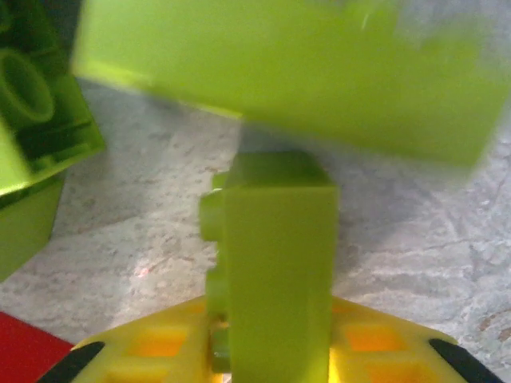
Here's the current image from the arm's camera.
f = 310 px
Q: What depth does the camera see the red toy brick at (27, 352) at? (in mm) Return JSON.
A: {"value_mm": 85}
